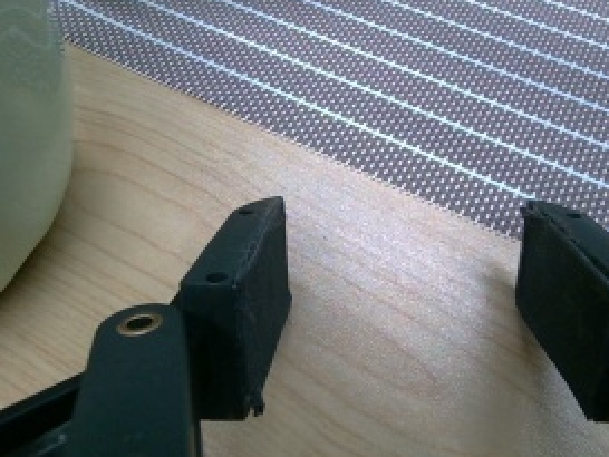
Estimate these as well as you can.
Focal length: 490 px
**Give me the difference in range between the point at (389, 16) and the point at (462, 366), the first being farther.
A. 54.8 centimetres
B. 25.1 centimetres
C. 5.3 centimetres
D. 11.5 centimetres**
C.

